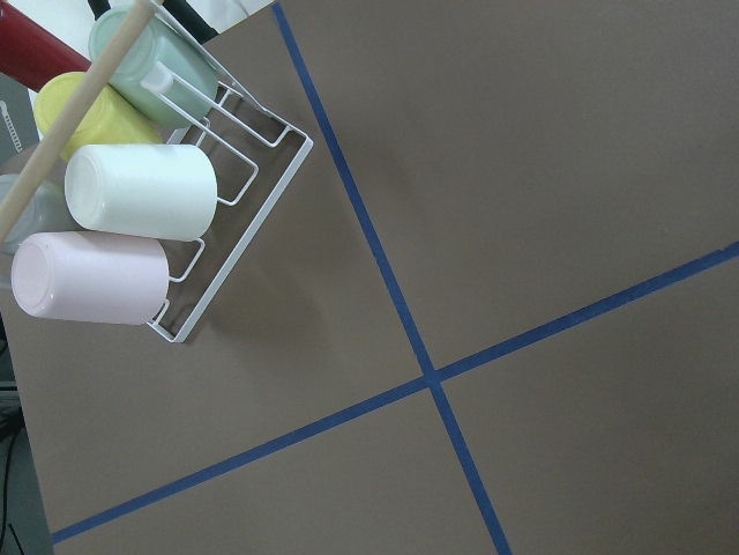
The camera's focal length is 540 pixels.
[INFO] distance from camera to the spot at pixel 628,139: 16.5 inches
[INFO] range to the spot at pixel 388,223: 18.2 inches
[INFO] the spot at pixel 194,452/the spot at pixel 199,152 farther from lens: The spot at pixel 194,452
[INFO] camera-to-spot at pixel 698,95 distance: 16.1 inches
